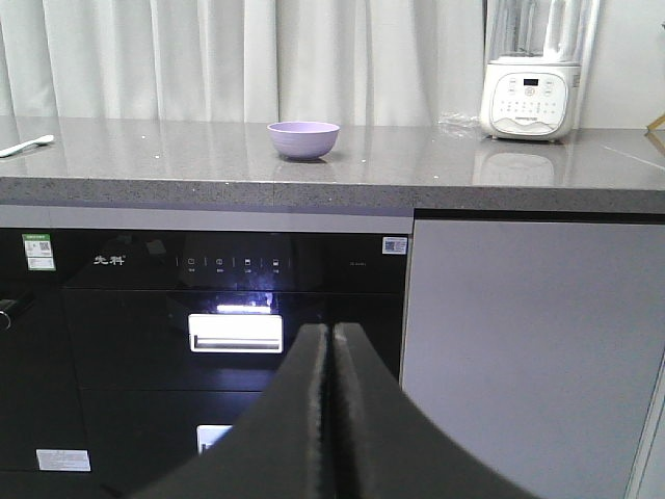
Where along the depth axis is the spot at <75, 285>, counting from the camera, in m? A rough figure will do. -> 0.88 meters.
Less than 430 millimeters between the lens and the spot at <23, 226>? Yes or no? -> No.
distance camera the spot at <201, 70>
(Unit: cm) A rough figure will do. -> 137 centimeters.
